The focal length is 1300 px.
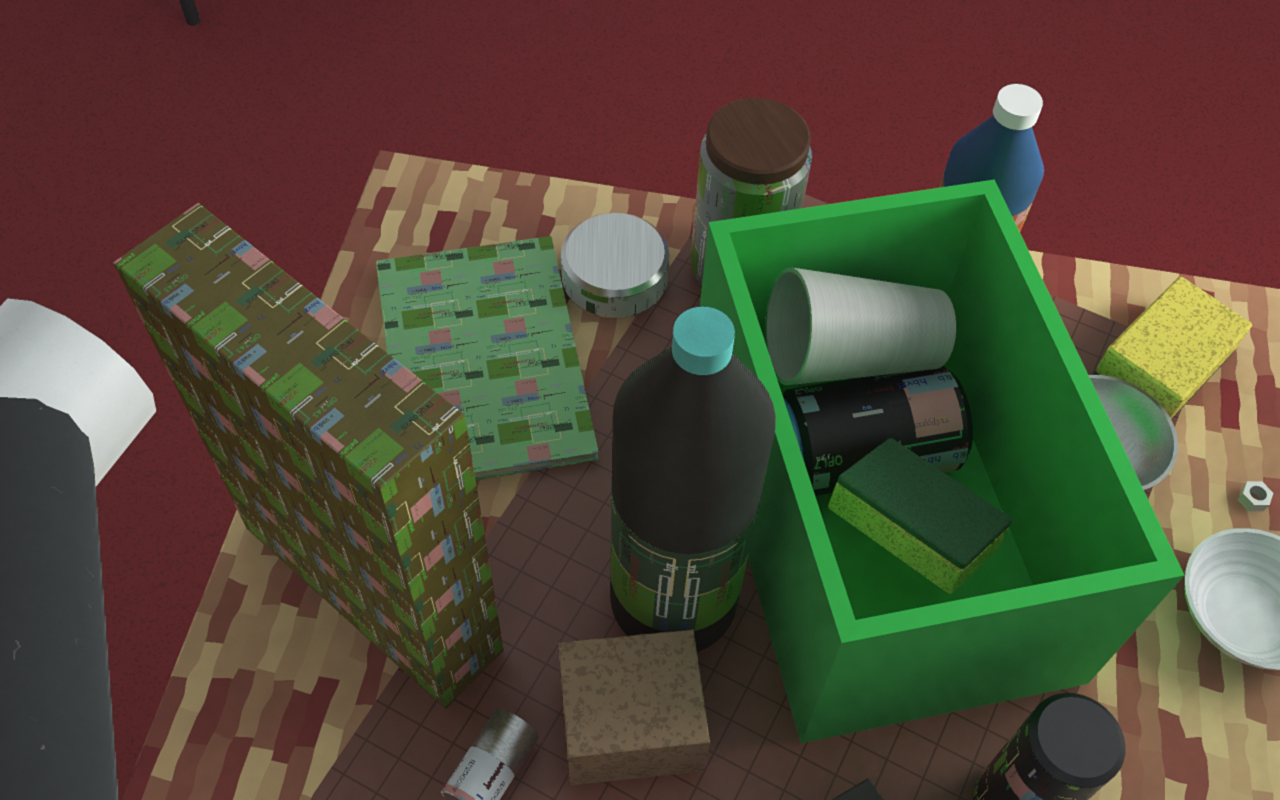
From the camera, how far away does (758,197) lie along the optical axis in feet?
3.024

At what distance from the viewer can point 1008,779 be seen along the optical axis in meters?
0.750

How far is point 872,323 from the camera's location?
856 mm

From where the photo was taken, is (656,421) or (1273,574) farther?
(1273,574)

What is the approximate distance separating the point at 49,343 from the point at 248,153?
1.969 meters

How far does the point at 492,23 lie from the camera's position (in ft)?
8.460

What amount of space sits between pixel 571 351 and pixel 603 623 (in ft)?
0.718

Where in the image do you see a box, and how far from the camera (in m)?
[325, 448], 0.614 m

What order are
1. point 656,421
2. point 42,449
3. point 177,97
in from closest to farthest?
1. point 42,449
2. point 656,421
3. point 177,97

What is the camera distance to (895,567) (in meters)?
0.906

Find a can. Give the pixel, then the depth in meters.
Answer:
[614,265], 1.004 meters

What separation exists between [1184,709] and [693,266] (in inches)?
18.82

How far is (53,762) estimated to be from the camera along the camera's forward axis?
338 mm

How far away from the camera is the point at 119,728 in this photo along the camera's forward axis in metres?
1.792

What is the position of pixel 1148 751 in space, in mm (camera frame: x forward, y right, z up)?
(843, 331, -228)

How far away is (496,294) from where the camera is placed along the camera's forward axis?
101.6cm

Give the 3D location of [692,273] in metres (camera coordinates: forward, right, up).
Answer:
(1.046, 0.042, 0.102)

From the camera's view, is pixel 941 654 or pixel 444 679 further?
pixel 444 679

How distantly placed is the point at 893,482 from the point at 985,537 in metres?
0.067
